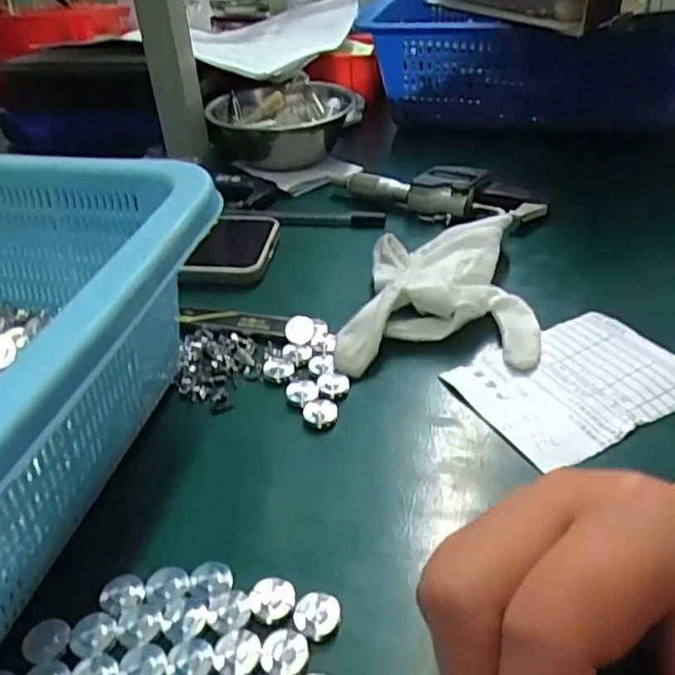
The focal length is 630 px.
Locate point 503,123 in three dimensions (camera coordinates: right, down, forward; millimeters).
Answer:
(155, -199, 588)

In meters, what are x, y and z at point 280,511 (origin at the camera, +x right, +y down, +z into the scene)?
(-0.023, 0.071, 0.256)

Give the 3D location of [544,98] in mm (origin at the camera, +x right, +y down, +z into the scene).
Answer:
(185, -214, 566)

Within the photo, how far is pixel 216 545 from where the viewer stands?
0.248 metres

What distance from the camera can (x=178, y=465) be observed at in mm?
287

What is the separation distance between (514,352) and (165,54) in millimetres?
394

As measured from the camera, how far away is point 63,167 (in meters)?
0.302

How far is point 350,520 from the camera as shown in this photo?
0.252 m

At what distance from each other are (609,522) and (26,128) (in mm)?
683

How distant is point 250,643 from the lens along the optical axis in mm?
208

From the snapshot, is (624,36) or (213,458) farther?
(624,36)

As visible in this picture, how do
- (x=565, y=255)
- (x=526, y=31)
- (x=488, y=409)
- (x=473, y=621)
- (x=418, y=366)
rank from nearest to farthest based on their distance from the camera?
(x=473, y=621), (x=488, y=409), (x=418, y=366), (x=565, y=255), (x=526, y=31)

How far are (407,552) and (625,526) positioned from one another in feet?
0.380

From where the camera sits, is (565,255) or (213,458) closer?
(213,458)

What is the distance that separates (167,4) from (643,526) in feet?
1.680

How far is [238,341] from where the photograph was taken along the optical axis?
0.347 metres

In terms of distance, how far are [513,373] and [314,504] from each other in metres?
0.122

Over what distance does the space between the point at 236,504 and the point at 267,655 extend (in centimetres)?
7.1

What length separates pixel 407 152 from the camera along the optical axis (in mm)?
640

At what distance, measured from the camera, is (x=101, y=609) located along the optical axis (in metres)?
0.222

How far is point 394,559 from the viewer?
0.773 feet

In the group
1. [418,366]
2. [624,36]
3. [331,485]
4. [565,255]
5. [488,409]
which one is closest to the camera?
[331,485]

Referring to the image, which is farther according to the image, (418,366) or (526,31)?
(526,31)
